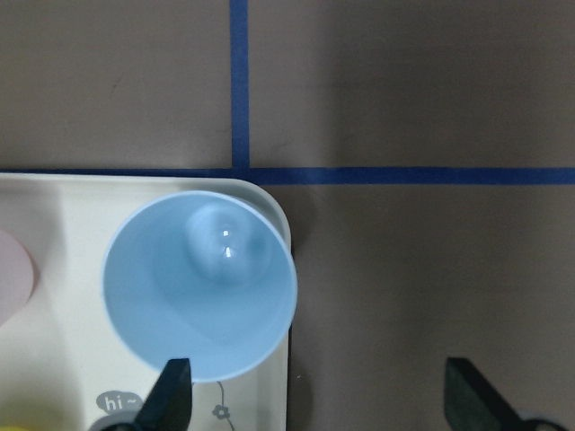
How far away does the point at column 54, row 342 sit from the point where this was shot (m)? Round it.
About 0.25 m
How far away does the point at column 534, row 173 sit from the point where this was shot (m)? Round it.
About 0.24 m
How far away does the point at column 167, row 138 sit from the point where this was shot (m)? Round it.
About 0.24 m
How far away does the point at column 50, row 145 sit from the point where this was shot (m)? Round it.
About 0.24 m
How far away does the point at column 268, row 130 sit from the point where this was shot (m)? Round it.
About 0.23 m
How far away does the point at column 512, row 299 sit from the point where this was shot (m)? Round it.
About 0.25 m
